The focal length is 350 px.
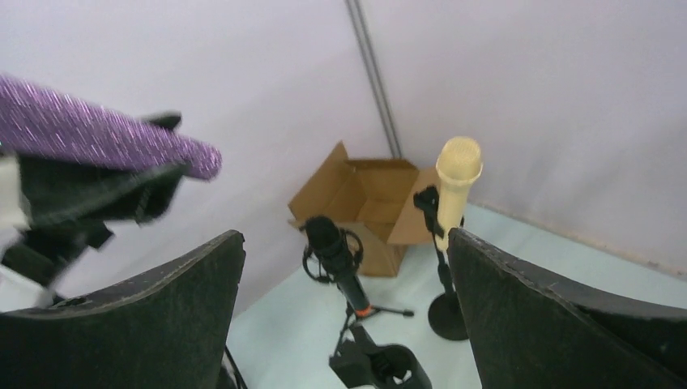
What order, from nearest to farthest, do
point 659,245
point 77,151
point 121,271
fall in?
point 77,151, point 659,245, point 121,271

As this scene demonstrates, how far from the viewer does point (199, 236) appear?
84.4 centimetres

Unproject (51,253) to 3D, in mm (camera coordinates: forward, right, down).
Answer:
(362, -310, 60)

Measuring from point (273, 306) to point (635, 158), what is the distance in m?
0.81

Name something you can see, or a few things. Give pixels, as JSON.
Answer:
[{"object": "tripod stand", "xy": [369, 312]}]

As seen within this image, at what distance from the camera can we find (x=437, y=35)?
75.4cm

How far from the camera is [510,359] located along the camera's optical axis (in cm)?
9.4

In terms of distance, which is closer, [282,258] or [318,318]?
[318,318]

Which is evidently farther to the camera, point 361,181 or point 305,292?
point 361,181

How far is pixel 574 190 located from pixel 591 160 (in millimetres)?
85

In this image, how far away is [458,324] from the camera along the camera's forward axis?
0.67m

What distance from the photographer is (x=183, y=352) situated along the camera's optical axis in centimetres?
9.3

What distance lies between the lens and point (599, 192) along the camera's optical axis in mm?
667

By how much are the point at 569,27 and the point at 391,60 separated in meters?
0.44

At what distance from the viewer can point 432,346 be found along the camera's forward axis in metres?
0.66

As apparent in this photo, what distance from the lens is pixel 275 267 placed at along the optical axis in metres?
1.00

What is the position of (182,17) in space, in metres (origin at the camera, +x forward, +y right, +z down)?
(0.690, -0.327, -0.357)

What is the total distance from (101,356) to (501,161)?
34.04 inches
